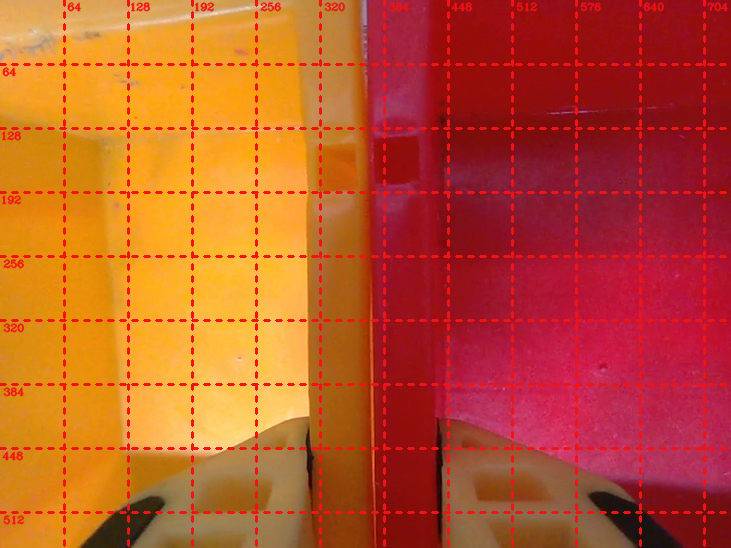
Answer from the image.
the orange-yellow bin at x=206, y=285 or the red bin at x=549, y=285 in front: red bin
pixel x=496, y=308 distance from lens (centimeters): 15
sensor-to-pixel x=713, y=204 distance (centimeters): 13
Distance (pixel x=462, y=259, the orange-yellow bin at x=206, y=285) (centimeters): 9
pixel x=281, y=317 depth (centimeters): 16
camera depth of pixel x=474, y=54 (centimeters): 10
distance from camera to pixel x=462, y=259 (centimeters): 15
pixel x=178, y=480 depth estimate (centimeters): 7
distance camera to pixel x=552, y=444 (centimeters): 14
